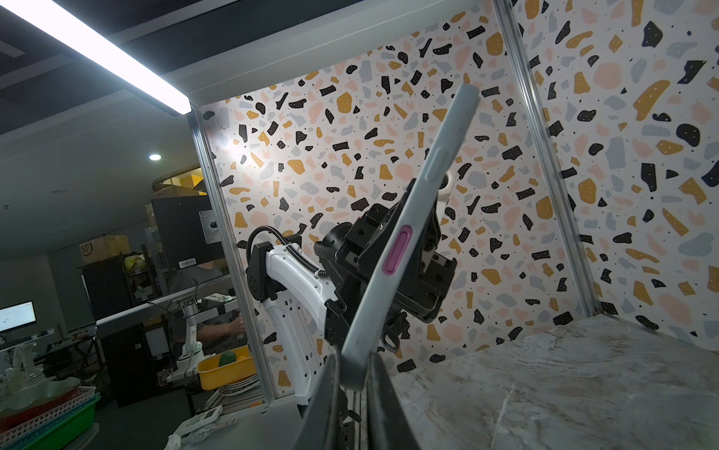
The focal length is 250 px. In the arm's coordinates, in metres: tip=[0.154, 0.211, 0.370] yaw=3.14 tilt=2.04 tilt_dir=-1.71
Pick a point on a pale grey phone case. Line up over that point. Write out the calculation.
Pale grey phone case: pixel (408, 233)
Spot straight below the gripper: (351, 367)
Gap right in the picture ≈ 0.035 m
Gap up in the picture ≈ 0.010 m
Picture right, in the arm's axes = (cos(yaw), sin(yaw)) = (cos(3.14), sin(3.14)) = (-1.000, 0.002)
Picture up, in the arm's axes = (-sin(yaw), cos(yaw)) = (-0.002, -1.000)
Move = gap right * picture right + gap up * picture up = 0.035 * (-1.000, 0.002) + 0.010 * (-0.002, -1.000) = (-0.035, -0.010) m
New position = tip + move = (0.154, 0.211) + (-0.035, -0.010) = (0.119, 0.201) m
Distance to move = sqrt((-0.035)^2 + (-0.010)^2) = 0.036 m
Lined up before moving (within 0.02 m)? 0.036 >= 0.02, so no
